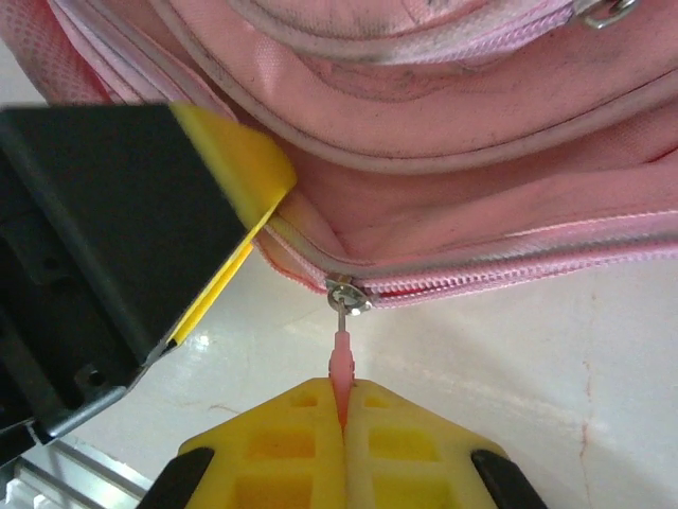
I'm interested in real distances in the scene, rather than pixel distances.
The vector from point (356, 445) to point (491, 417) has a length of 121 mm.
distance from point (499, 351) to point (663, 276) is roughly 60 mm
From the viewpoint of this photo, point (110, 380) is 86 mm away.
